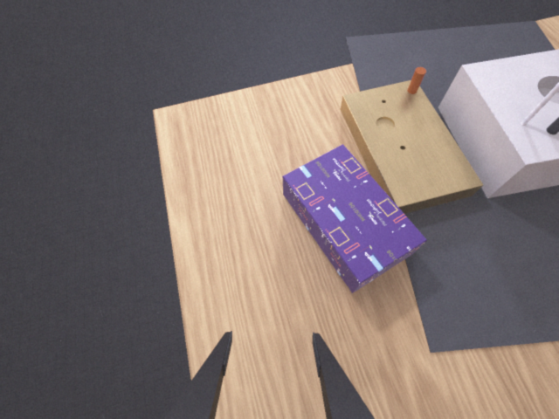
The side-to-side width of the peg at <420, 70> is 0.011 m.
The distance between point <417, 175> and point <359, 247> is 0.106 m.
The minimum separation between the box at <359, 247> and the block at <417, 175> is 0.007 m.
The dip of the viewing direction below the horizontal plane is 64 deg.
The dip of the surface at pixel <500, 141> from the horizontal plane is 90 deg.
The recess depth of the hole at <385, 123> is 0.003 m.
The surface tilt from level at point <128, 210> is 0 deg.
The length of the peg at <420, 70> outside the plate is 0.027 m.
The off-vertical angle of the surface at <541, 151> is 90 deg.
